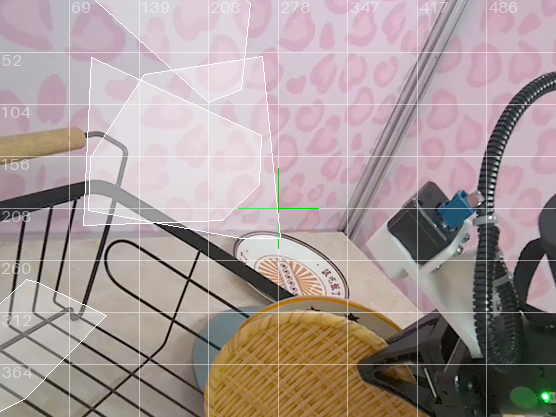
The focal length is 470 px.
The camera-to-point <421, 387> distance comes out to 305 mm.
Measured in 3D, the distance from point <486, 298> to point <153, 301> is 485 mm.
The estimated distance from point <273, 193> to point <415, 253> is 646 mm.
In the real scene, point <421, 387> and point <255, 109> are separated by 555 mm, point to point.
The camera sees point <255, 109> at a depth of 781 mm.
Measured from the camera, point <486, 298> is 224 mm away.
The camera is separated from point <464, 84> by 880 mm.
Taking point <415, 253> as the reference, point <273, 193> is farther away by 639 mm.
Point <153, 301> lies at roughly 628 mm from the camera.
